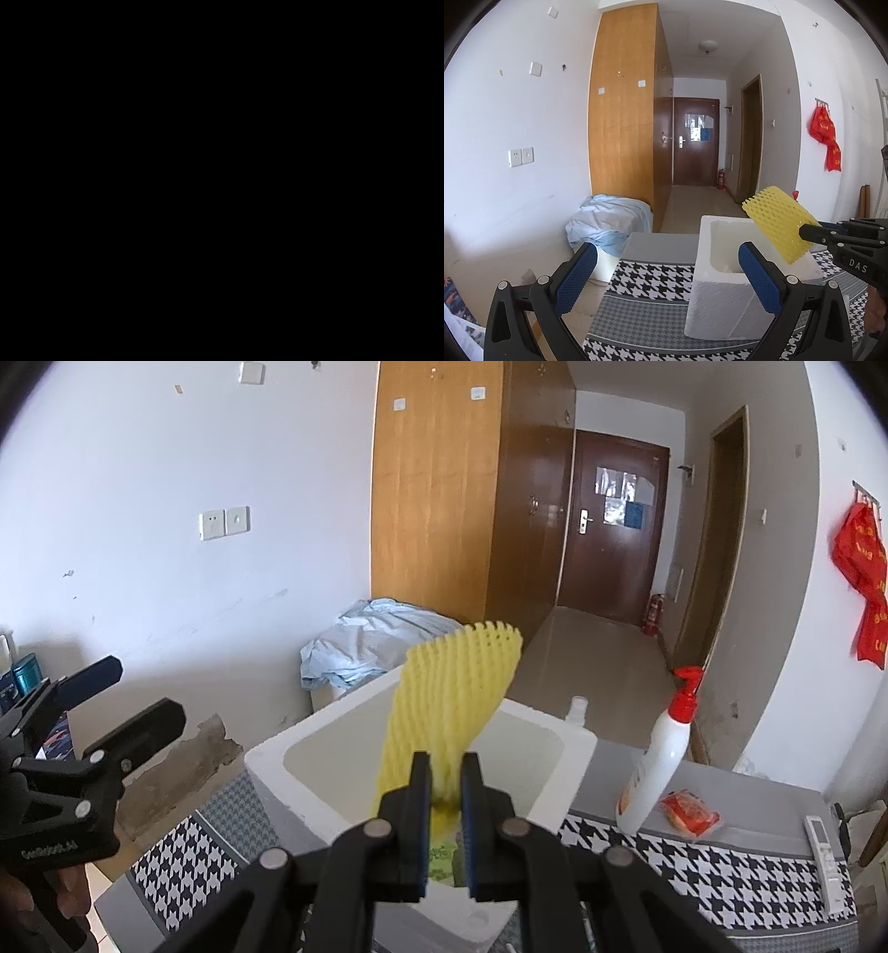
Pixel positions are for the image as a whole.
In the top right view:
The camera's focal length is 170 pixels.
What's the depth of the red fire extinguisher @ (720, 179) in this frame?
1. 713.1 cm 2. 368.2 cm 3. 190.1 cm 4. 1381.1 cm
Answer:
2
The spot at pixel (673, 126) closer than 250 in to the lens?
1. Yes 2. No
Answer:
1
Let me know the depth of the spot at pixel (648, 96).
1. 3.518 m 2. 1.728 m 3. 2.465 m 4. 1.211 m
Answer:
4
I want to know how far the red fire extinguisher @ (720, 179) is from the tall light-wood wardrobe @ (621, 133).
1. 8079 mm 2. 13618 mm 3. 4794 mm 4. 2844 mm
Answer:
4
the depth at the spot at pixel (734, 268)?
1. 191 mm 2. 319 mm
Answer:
2
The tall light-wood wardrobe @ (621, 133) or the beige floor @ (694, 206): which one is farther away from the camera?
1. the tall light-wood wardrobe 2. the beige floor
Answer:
2
